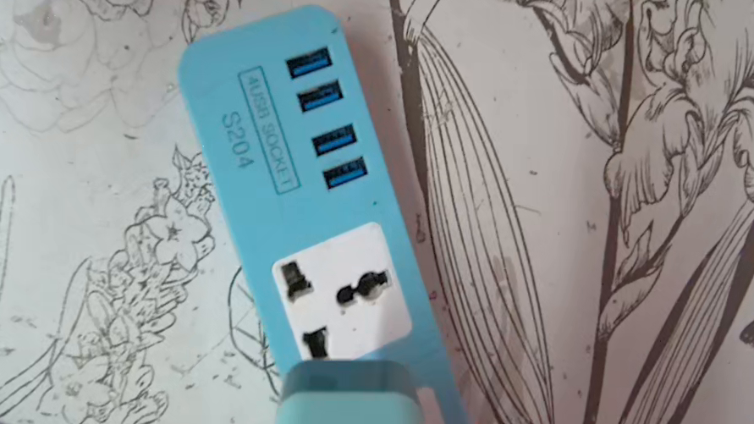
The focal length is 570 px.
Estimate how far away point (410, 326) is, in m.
0.17
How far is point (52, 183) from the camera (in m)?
0.18
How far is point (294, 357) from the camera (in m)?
0.16
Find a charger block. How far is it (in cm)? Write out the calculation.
Position in the image: (266, 79)
Edge pixels: (256, 303), (413, 251)
Size in the image = √((413 - 256)² + (303 - 251)²) = 165 px
Actual size ≈ 4.8 cm
Distance = focal length · actual size / size in the image = 570 · 4.8 / 165 = 16.6 cm
